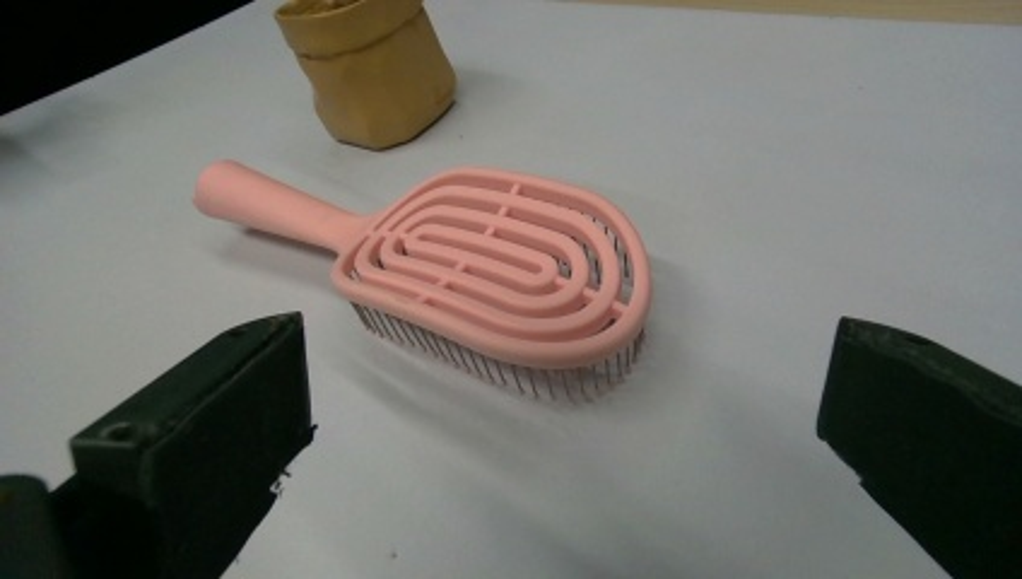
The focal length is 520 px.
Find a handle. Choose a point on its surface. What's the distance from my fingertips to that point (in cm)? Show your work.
Where the fingertips would meet: at (551, 329), depth ≈ 11.2 cm
Handle: at (242, 199), depth ≈ 23.8 cm
Forward = object depth - fingertip depth = 23.8 - 11.2 = 12.6 cm
Right of the fingertips ≈ -13.1 cm
Down from the fingertips ≈ -5.0 cm
Distance = √(forward² + right² + down²) = √(12.6² + (-13.1)² + (-5.0)²) = 18.9 cm
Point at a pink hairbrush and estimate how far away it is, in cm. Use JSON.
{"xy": [490, 273], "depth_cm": 16.9}
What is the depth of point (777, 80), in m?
0.278
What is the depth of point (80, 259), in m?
0.287
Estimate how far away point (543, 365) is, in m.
0.156
